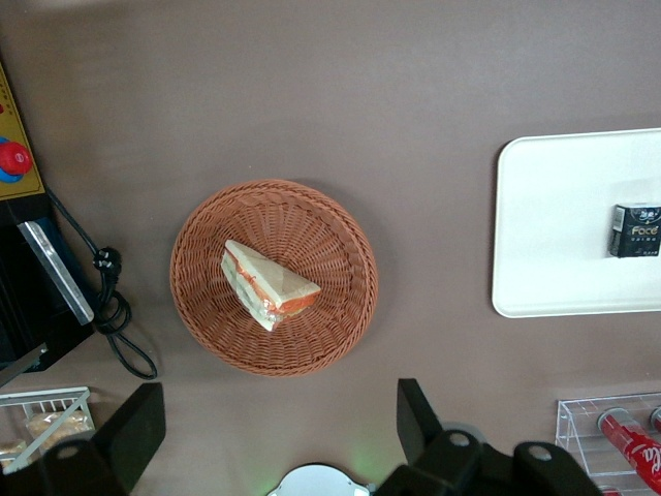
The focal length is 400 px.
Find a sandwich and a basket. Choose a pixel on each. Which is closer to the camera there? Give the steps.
Sandwich: pixel (268, 282), depth ≈ 50.7 cm
Basket: pixel (341, 331), depth ≈ 59.5 cm
Compare the depths: 50.7 < 59.5
Answer: sandwich
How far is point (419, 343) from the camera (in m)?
0.64
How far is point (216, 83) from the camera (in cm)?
54.0
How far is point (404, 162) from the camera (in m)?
0.56
